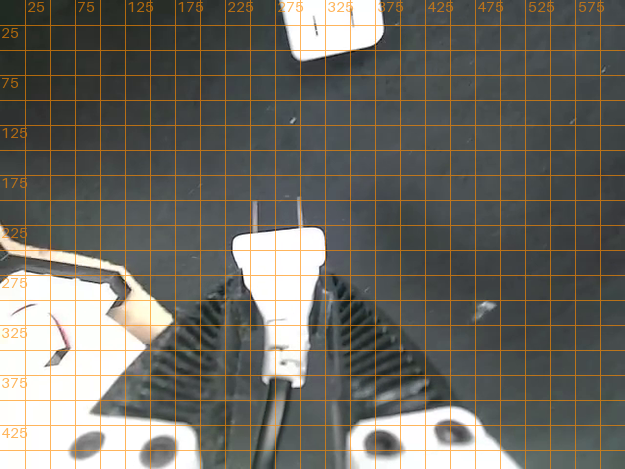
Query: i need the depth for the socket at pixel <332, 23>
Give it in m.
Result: 0.143 m
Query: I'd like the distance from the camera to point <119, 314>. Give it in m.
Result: 0.233 m
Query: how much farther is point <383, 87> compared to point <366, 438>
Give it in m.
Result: 0.097 m
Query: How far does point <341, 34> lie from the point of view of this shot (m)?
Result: 0.144 m
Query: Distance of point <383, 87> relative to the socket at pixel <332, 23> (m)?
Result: 0.037 m
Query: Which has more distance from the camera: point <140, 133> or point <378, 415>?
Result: point <140, 133>
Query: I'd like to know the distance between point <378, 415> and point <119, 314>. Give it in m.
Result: 0.188 m
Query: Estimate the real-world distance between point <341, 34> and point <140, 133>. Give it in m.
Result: 0.094 m
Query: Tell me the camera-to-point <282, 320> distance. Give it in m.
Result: 0.119 m
